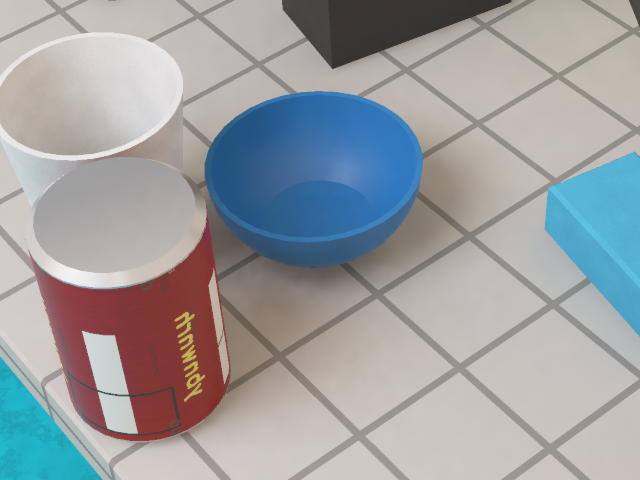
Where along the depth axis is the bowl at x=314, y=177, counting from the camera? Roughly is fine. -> roughly 761 mm
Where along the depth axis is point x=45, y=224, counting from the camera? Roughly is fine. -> roughly 600 mm
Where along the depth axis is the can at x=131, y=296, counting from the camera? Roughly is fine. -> roughly 585 mm
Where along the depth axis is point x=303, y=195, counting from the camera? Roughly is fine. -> roughly 755 mm
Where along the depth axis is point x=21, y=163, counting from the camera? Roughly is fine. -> roughly 650 mm
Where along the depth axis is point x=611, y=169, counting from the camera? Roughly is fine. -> roughly 715 mm
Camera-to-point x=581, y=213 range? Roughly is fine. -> roughly 696 mm
